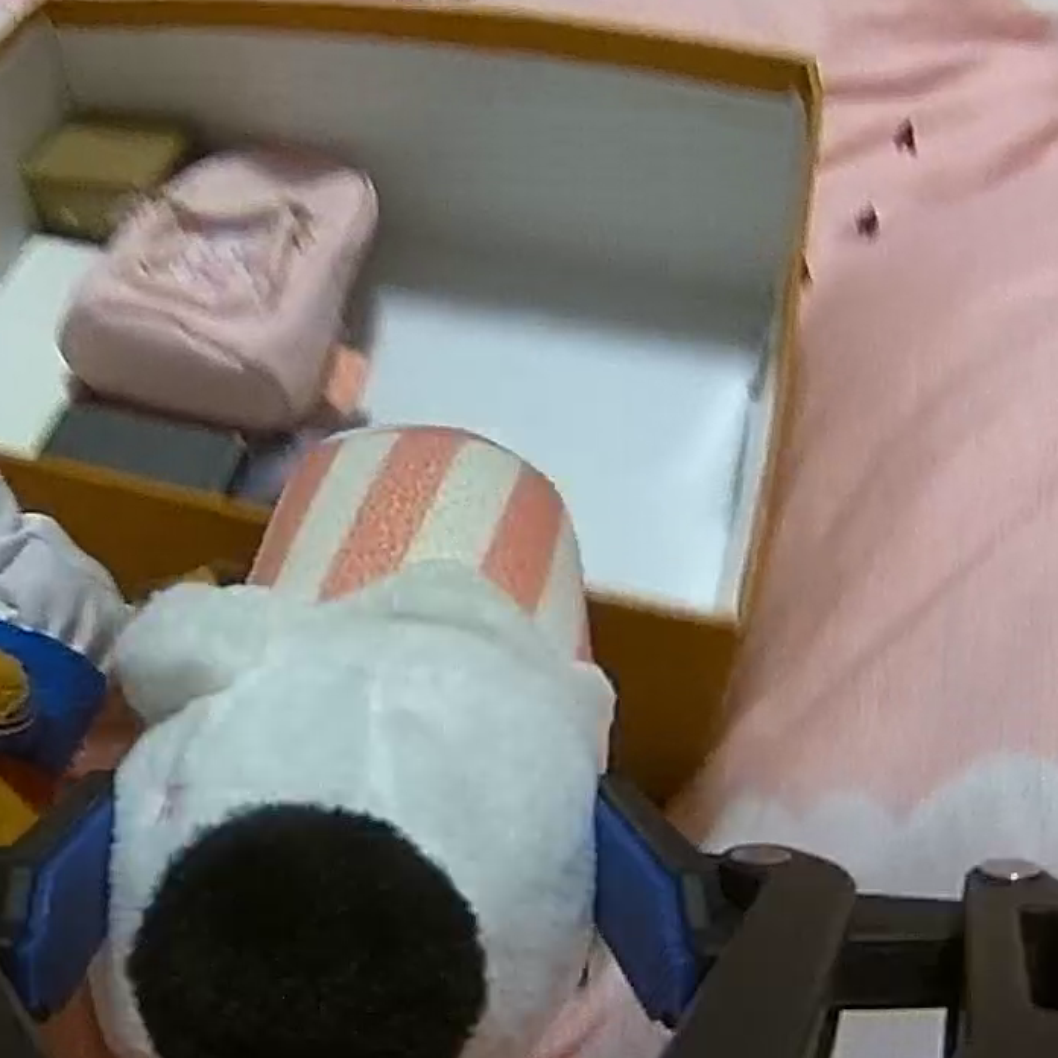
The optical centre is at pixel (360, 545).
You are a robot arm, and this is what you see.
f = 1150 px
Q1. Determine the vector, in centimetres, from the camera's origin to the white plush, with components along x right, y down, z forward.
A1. 0.1, 2.1, 12.3

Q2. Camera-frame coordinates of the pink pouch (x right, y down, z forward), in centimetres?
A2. -4.3, -7.8, 37.3

